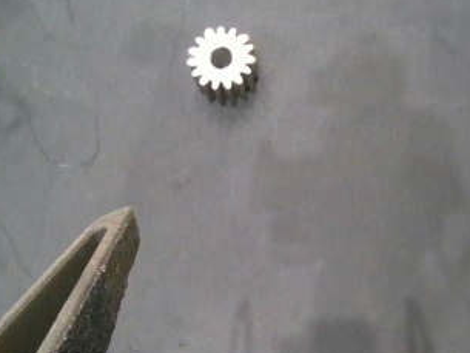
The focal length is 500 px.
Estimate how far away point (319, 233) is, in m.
0.321
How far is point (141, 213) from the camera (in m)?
0.329
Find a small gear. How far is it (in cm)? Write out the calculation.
Location: (221, 54)
Edge pixels: (205, 32), (245, 98)
Size in pixels = √((245 − 205)² + (98 − 32)²) = 77 px
Real size ≈ 4.7 cm
Distance from the camera = focal length × real size / size in pixels = 500 × 4.7 / 77 = 30.5 cm
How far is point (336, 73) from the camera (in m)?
0.333
